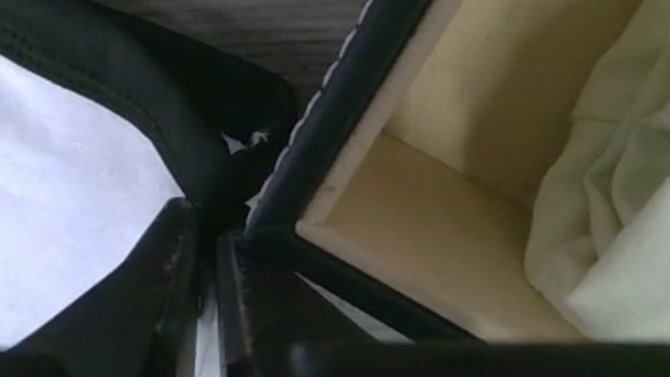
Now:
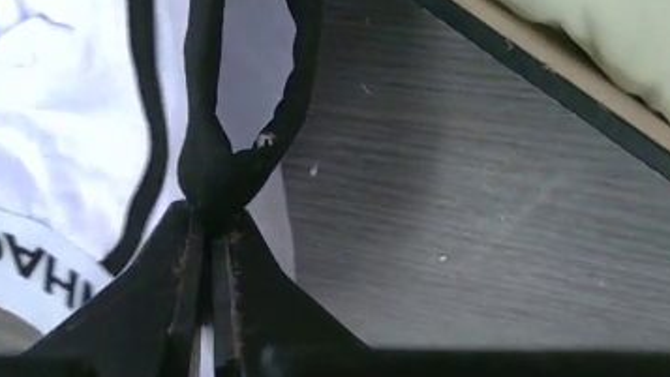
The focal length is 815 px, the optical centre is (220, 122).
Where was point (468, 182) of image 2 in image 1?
out of view
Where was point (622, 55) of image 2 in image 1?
out of view
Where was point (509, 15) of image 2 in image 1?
out of view
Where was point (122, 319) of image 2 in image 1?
on the gripper
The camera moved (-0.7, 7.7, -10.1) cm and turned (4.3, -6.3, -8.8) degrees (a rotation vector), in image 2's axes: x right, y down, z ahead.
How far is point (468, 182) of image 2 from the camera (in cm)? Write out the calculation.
Match in image 1: out of view, so can't triangulate
Estimated depth ≈ 25.0 cm
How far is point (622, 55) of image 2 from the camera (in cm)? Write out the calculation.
Match in image 1: out of view, so can't triangulate
Estimated depth ≈ 18.4 cm
